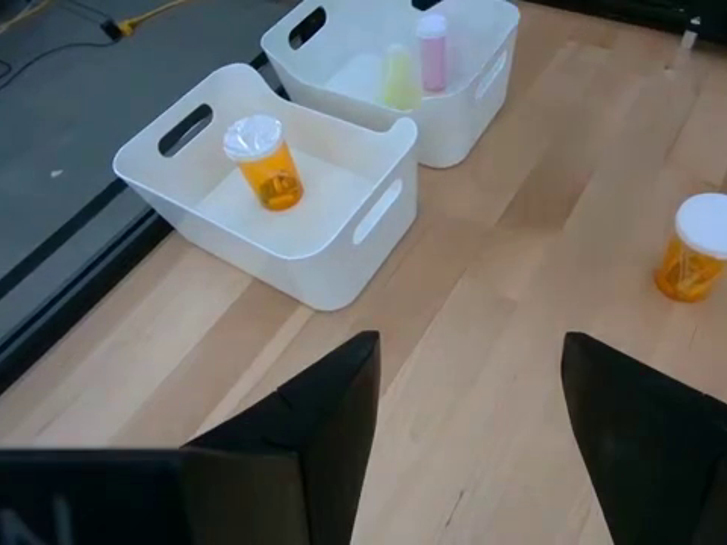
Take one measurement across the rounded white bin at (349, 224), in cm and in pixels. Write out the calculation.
Actual size ≈ 21.1 cm
Opposite edges: (167, 110), (401, 235)
Size in pixels = √((401 − 167)² + (235 − 110)²) = 265 px
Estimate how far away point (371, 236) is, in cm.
34.0
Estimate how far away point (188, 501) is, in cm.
3.9
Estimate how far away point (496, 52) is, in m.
0.39
